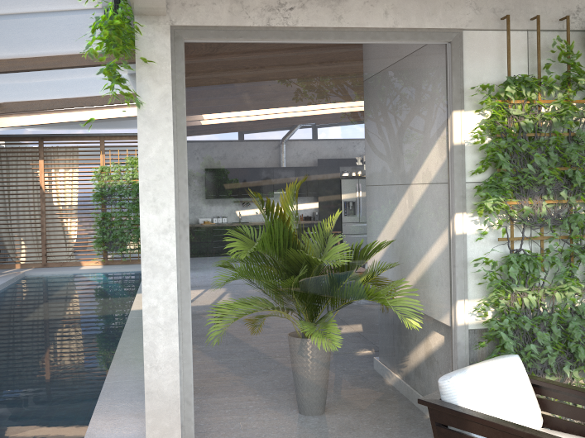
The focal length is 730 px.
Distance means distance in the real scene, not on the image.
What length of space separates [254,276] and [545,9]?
2515 millimetres

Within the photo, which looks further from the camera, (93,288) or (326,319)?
(93,288)

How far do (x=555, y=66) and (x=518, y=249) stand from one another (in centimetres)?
123

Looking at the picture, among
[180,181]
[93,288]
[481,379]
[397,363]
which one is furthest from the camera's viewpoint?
[93,288]

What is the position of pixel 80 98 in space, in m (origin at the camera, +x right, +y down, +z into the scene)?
(-3.94, -2.24, 13.59)

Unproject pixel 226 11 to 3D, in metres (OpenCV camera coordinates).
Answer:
(-0.40, -1.24, 4.35)

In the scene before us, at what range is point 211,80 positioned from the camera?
4.41 metres

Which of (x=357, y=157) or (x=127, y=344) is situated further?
(x=127, y=344)

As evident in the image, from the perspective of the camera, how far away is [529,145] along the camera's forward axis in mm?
4475

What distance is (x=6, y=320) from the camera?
34.1ft

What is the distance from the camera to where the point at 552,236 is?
14.7 feet

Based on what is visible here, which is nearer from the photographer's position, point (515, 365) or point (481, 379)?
point (481, 379)

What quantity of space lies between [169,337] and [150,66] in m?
1.61

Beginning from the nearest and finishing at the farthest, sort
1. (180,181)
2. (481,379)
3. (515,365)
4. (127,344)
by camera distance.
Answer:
(481,379), (515,365), (180,181), (127,344)

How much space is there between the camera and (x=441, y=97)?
4.64m

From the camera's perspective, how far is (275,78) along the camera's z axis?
4472 millimetres

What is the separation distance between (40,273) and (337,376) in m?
13.1

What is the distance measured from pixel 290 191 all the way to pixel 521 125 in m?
1.49

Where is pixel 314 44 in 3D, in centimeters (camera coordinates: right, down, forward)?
(13, -108, 450)

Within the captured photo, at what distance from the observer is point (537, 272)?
4559 millimetres

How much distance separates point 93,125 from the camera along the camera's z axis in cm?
1729

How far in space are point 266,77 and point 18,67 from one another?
6.07 metres

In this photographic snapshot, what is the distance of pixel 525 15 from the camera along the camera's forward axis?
15.3 feet
